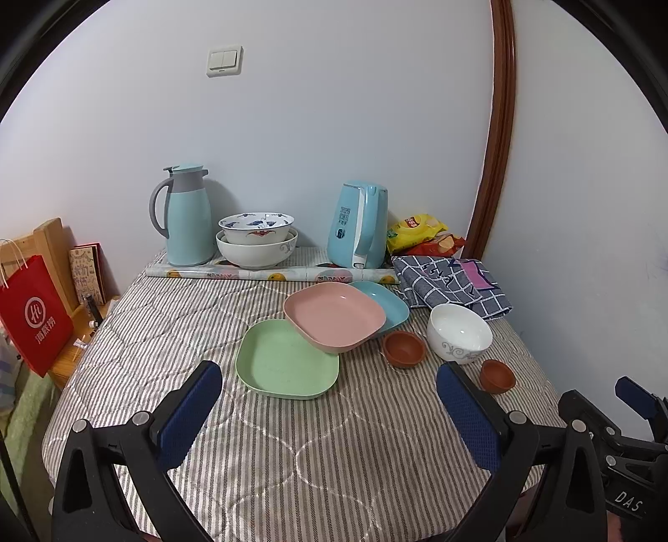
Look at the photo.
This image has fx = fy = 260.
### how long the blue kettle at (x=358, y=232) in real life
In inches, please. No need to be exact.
8 inches

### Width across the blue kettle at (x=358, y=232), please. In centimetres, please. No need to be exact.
13 centimetres

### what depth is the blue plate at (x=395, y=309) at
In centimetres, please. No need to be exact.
48 centimetres

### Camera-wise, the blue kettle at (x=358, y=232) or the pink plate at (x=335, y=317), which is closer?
The pink plate

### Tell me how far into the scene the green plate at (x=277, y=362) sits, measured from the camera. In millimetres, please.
368 millimetres

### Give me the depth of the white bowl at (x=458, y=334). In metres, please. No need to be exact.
0.43 metres

